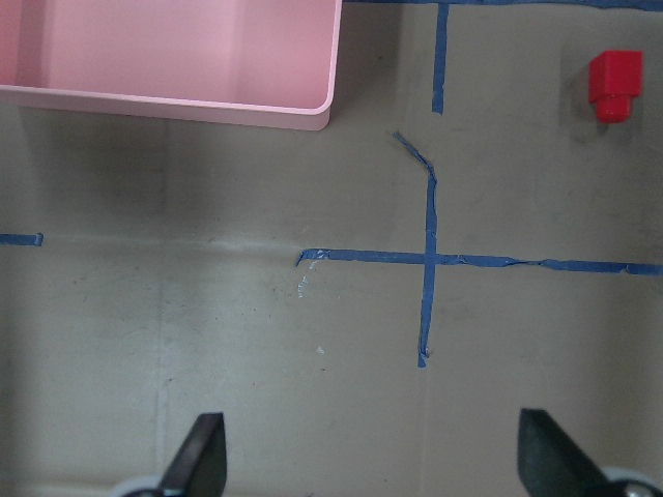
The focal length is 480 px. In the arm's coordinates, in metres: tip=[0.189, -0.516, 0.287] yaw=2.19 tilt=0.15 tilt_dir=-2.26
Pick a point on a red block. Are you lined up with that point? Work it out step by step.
Red block: at (615, 71)
Spot straight below the gripper: (360, 319)
Gap right in the picture ≈ 0.219 m
Gap up in the picture ≈ 0.210 m
Picture right, in the arm's axes = (cos(yaw), sin(yaw)) = (cos(2.19), sin(2.19)) = (-0.580, 0.814)
Picture up, in the arm's axes = (-sin(yaw), cos(yaw)) = (-0.814, -0.580)
Move = gap right × picture right + gap up × picture up = 0.219 × (-0.580, 0.814) + 0.210 × (-0.814, -0.580) = (-0.298, 0.056) m
Goal = tip + move = (0.189, -0.516) + (-0.298, 0.056) = (-0.109, -0.460) m
Distance to move = √((-0.298)² + 0.056²) = 0.303 m
Lined up (within 0.02 m)? 0.303 ≥ 0.02, so no
